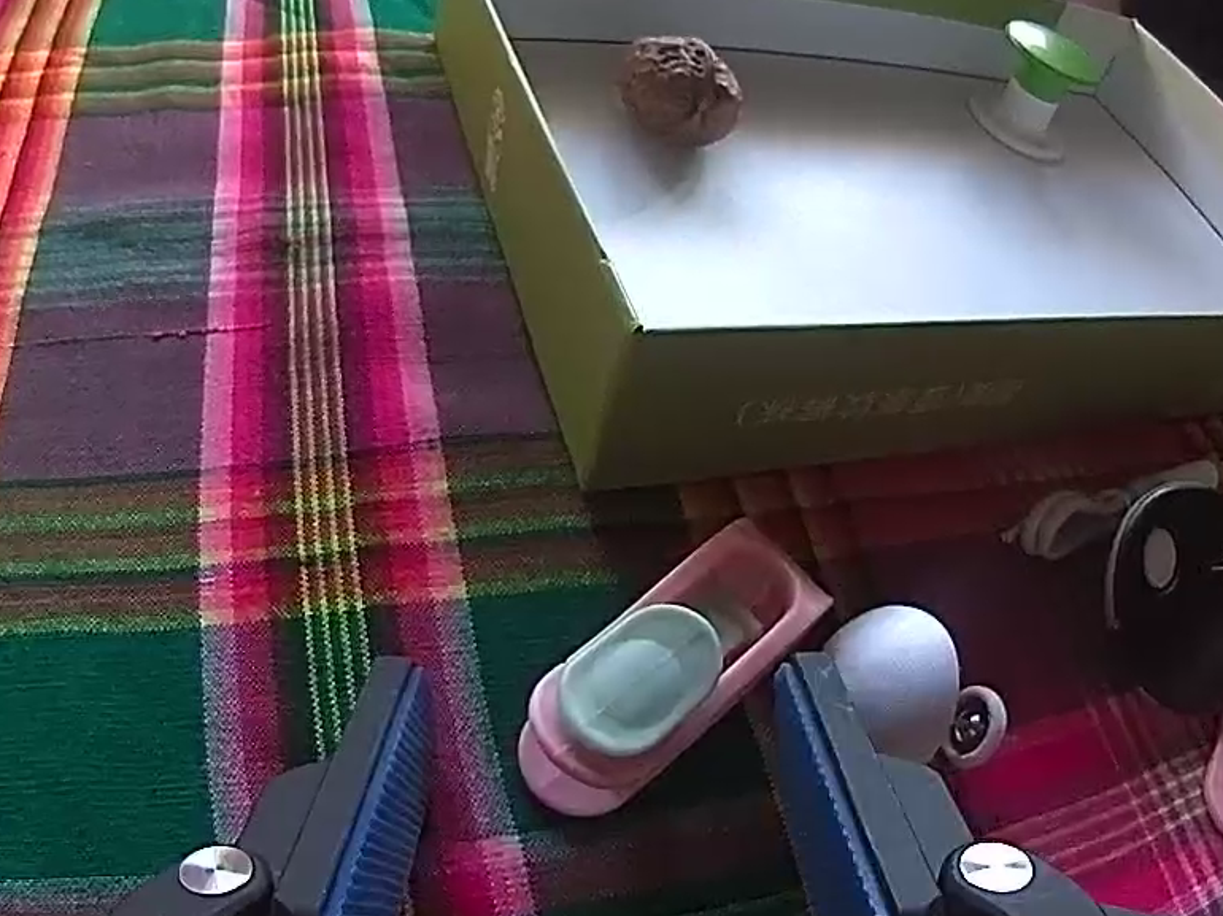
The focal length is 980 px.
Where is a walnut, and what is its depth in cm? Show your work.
Position in the image: (682, 94)
Edge pixels: (620, 92), (740, 92)
Size in the image = 740 − 620 = 120 px
Actual size ≈ 2.7 cm
Depth = focal length × actual size / size in the image = 980 × 2.7 / 120 = 22.1 cm
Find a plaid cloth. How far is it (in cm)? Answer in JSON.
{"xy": [3, 494], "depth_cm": 13.3}
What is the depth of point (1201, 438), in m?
0.200
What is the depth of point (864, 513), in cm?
16.5
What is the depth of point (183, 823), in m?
0.111
